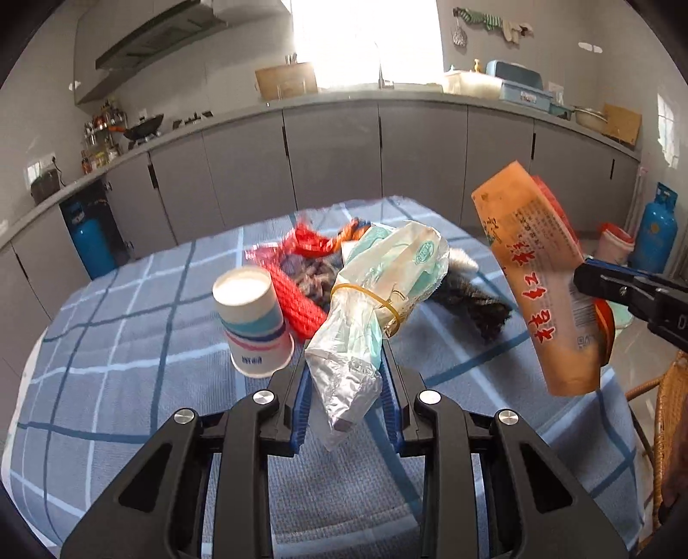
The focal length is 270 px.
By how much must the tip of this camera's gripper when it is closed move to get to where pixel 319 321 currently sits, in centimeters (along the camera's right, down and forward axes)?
(-2.2, 0.0, 10.4)

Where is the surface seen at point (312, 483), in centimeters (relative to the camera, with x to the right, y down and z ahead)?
(-2.3, 14.6, 15.2)

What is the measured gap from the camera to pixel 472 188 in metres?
1.186

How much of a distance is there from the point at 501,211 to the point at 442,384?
0.499 feet

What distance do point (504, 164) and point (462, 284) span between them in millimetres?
1230

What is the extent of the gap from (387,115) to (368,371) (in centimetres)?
120.0

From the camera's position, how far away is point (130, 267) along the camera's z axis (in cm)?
43.5

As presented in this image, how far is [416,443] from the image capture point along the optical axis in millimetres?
64

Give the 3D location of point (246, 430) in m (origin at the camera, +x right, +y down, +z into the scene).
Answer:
(-0.027, 0.041, 0.062)

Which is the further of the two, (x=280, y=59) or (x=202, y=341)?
(x=280, y=59)

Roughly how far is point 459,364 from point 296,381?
190 mm

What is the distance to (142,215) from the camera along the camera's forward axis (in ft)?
4.171

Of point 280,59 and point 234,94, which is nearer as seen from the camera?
point 280,59

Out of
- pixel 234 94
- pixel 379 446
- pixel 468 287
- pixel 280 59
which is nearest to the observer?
pixel 379 446

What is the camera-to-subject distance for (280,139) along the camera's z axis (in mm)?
1077

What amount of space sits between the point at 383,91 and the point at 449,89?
43.5 cm

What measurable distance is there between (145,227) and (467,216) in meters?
1.930

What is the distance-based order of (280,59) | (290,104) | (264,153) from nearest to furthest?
1. (290,104)
2. (264,153)
3. (280,59)

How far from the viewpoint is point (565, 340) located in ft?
0.408

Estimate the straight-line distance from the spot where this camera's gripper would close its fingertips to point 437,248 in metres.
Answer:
0.082

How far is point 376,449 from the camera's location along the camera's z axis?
172 millimetres

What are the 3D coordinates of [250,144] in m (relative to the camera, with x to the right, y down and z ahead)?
(-0.448, -0.656, 1.082)

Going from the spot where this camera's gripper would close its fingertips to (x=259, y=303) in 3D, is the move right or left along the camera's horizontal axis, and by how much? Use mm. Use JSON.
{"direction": "left", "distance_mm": 66}

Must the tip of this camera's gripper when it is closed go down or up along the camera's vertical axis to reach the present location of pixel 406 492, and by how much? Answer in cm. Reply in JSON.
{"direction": "down", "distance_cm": 11.2}

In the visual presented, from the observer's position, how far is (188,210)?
128.4 centimetres

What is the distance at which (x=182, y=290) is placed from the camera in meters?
0.357

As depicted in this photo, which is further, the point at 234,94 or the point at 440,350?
the point at 234,94
